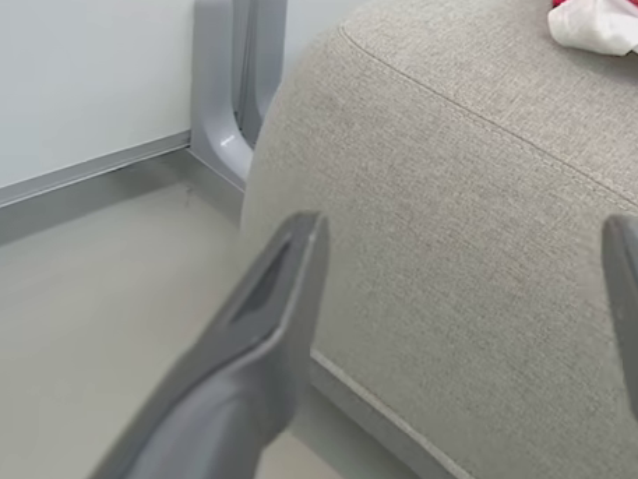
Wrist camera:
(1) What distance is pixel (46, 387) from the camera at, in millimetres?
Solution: 580 mm
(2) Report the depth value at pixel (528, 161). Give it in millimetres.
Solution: 346 mm
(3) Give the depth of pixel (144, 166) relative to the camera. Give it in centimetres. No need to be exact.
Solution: 81 cm
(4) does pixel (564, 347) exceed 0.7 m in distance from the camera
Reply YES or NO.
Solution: NO
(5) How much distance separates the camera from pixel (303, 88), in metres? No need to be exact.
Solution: 0.44 m
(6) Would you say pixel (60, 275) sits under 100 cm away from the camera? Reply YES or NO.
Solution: YES
